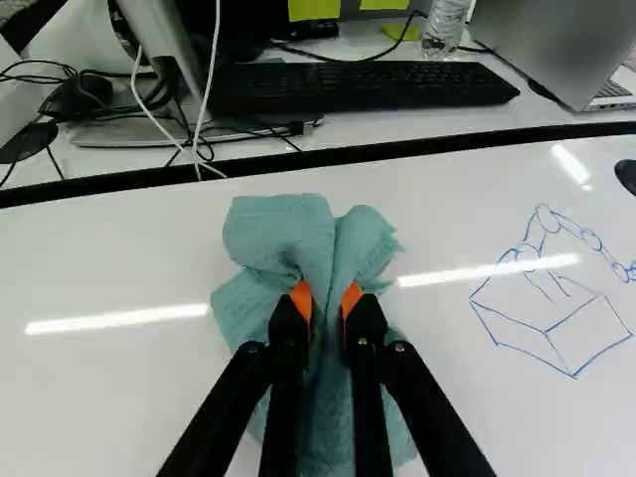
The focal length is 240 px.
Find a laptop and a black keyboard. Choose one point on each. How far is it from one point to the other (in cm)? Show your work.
Laptop: pixel (551, 45), depth: about 34.9 cm
Black keyboard: pixel (368, 86), depth: about 33.2 cm
Difference in the image plane: about 30.3 cm
Depth difference = 34.9 - 33.2 = 1.7 cm
Total distance = sqrt(difference in the image plane^2 + depth difference^2) = sqrt(30.3^2 + 1.7^2) = 30.3 cm
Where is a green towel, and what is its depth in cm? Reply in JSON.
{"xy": [283, 234], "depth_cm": 17.0}
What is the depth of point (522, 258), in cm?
23.2
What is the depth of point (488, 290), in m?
0.215
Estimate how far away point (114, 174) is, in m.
0.282
